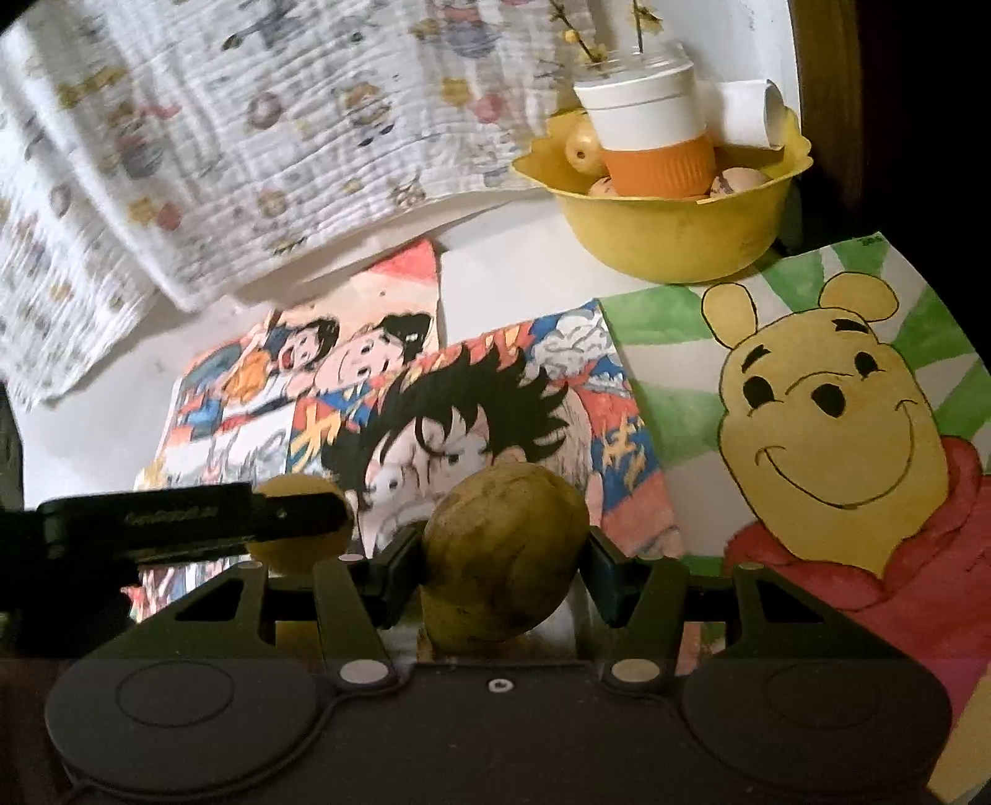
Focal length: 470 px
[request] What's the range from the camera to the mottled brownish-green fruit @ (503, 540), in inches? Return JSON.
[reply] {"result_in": 4.6}
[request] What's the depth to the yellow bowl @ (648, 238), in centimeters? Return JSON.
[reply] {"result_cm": 25.9}
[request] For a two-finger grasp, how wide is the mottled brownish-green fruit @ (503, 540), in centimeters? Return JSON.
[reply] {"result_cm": 4.2}
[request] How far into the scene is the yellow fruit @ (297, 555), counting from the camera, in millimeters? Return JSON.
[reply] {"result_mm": 193}
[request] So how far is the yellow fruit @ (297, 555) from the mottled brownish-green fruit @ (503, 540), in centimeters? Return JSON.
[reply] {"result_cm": 12.5}
